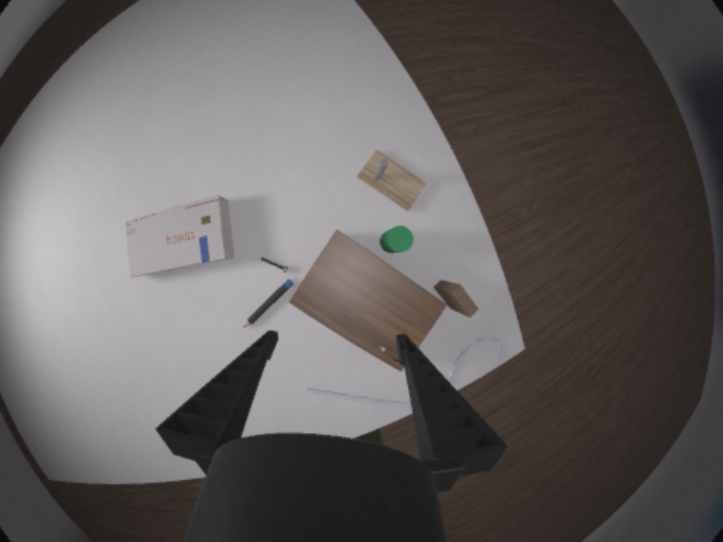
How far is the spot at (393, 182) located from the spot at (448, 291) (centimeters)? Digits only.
15.4
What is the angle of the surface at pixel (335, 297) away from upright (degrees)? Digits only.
90
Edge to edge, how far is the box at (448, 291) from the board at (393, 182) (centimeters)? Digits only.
10.3
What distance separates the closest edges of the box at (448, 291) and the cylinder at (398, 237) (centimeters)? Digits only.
6.9
